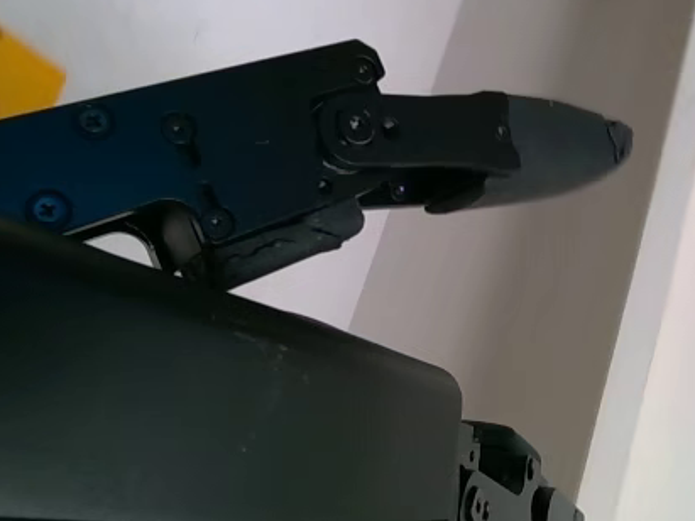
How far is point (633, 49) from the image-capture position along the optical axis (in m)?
0.80

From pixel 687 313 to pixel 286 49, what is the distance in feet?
1.78

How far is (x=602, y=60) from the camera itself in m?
0.80

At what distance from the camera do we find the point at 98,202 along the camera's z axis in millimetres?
75

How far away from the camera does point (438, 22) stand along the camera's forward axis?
0.70 metres

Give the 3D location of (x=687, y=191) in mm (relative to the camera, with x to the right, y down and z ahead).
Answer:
(351, -70, 654)

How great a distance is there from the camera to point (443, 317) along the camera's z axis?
0.73 metres

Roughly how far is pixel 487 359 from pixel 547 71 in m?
0.37

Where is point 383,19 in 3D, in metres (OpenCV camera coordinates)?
(0.031, -0.211, 0.567)

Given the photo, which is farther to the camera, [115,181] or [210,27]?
[210,27]

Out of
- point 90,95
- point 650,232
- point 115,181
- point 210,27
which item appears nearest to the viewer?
point 115,181

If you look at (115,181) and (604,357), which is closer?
(115,181)

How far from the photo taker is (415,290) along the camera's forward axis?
733 millimetres

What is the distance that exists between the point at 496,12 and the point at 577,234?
29.0cm

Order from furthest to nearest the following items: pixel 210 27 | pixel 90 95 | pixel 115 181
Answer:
pixel 210 27, pixel 90 95, pixel 115 181

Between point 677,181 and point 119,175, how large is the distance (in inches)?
27.13

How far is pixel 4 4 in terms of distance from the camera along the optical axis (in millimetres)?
250

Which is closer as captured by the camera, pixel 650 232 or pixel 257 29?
pixel 257 29

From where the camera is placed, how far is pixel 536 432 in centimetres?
68.2

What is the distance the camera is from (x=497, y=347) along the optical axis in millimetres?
713

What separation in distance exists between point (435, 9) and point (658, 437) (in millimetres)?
515

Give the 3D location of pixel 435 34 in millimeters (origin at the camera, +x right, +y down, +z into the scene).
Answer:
(95, -245, 701)

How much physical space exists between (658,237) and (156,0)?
0.53m
